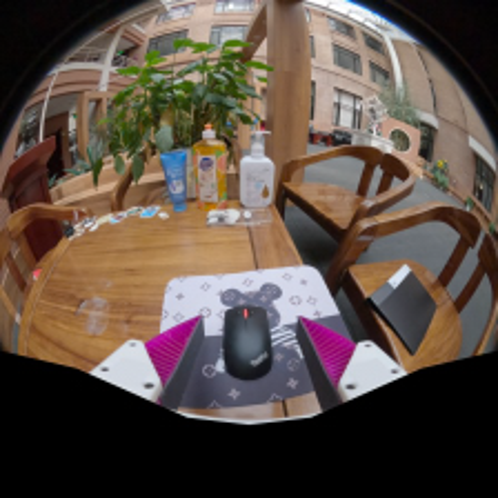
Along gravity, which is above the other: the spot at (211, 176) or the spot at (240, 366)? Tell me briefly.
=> It's the spot at (211, 176).
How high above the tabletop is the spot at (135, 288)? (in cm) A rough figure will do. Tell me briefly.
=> It's 0 centimeters up.
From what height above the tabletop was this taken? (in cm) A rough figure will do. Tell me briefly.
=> It's 23 centimeters up.
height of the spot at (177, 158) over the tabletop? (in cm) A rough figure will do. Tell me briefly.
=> It's 14 centimeters up.
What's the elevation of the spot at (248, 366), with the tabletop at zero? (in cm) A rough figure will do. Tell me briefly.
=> Its height is 2 centimeters.
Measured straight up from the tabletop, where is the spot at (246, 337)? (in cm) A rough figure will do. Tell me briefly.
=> It's 3 centimeters up.
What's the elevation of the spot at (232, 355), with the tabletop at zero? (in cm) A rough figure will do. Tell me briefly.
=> Its height is 3 centimeters.
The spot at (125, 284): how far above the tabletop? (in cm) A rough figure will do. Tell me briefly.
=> It's 0 centimeters up.
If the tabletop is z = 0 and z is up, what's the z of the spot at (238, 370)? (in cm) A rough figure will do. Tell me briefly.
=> It's 2 centimeters up.
